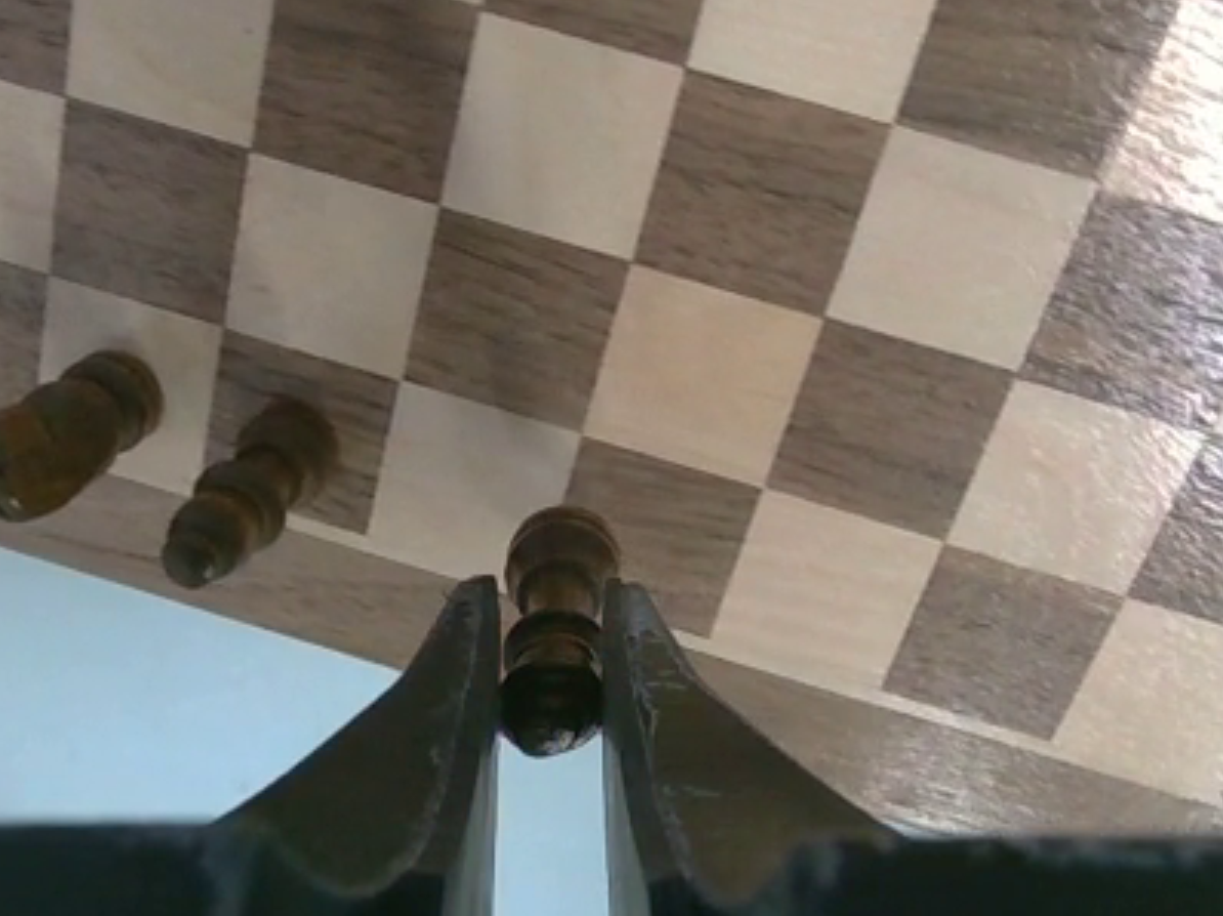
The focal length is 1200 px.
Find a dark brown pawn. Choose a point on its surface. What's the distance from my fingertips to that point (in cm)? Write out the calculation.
Where the fingertips would meet: at (554, 582), depth ~ 14.9 cm
Dark brown pawn: at (29, 459), depth ~ 17.2 cm
Ahead = object depth - fingertip depth = 17.2 - 14.9 = 2.3 cm
Right of the fingertips ~ -7.6 cm
Down from the fingertips ~ -1.5 cm
Straight-line distance = sqrt(ahead**2 + right**2 + down**2) = sqrt(2.3**2 + (-7.6)**2 + (-1.5)**2) = 8.1 cm
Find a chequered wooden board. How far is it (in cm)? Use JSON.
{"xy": [1000, 315], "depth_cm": 17.8}
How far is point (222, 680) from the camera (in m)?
0.251
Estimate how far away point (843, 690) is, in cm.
20.5
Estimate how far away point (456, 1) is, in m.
0.172
